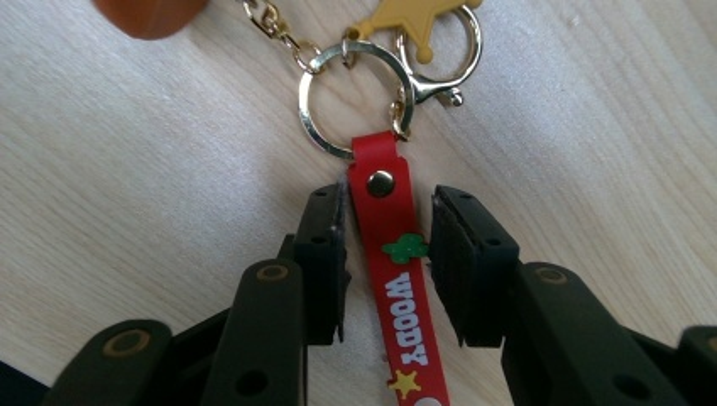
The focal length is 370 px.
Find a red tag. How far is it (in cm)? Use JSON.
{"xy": [379, 178], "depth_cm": 10.6}
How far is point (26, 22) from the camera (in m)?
0.09
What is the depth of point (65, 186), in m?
0.10
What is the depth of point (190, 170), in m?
0.10
